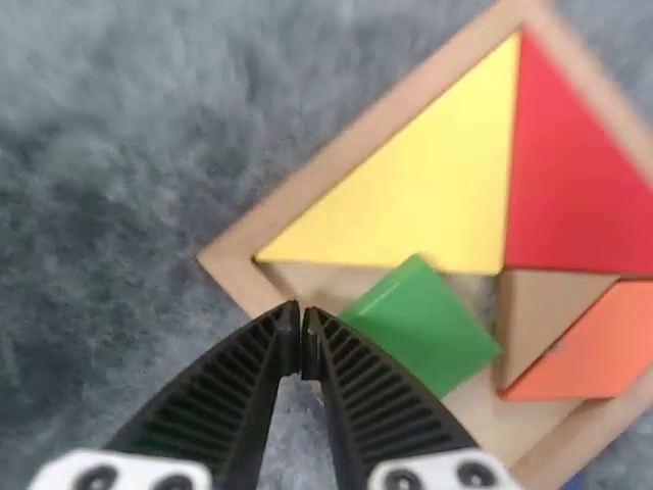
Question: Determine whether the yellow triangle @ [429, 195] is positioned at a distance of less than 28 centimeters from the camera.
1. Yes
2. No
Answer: 1. Yes

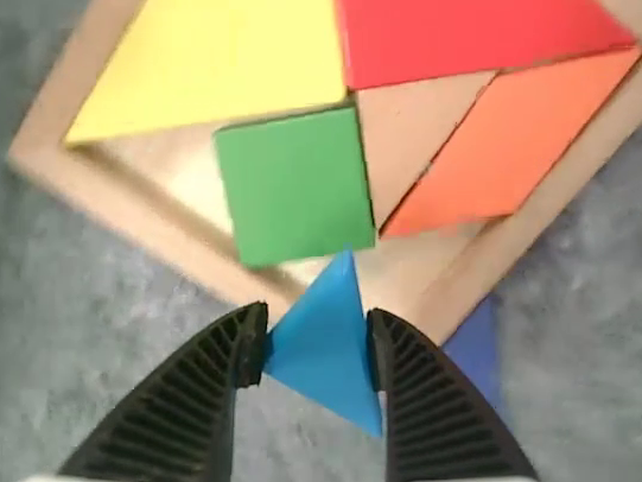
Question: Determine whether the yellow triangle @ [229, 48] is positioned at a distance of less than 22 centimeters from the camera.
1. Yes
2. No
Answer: 1. Yes

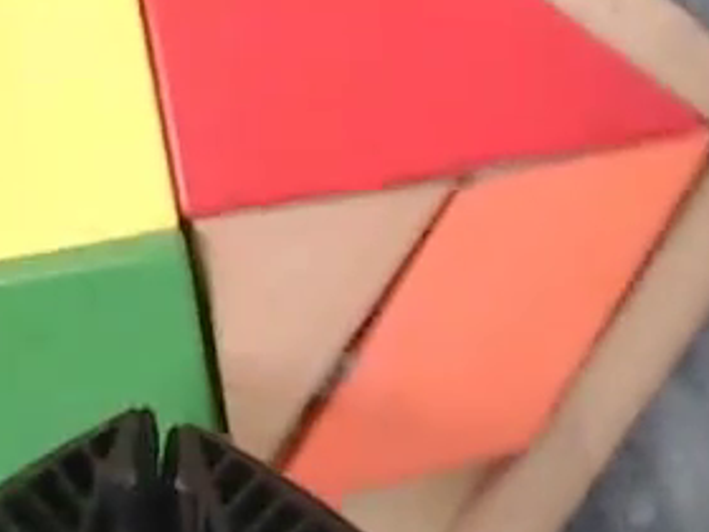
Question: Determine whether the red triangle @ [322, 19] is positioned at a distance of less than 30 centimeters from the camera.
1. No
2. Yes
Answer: 2. Yes

